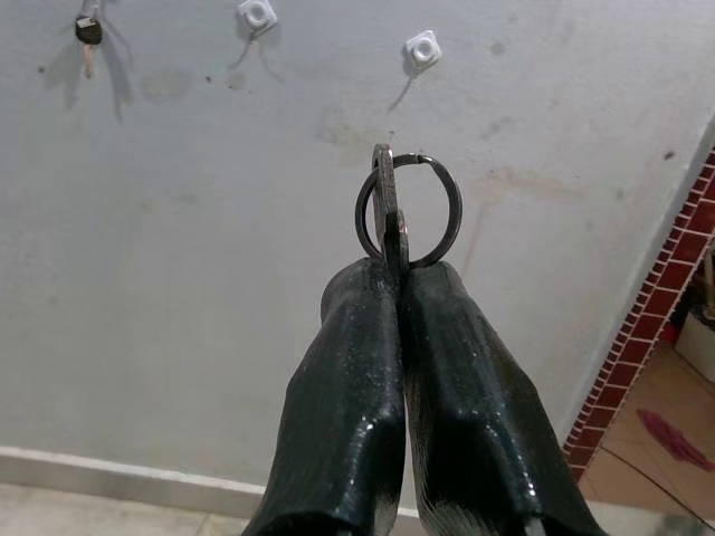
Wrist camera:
- Depth check: which is nearer the camera, the hanging dark key located at (87, 32) or the point at (668, 203)?
= hanging dark key located at (87, 32)
- Need depth of the point at (497, 258) from the camera. (Unit: centimeters) No need to be exact. Leave out the unit.
= 74
- closer one? the point at (499, 260) / the point at (550, 67)
= point at (550, 67)
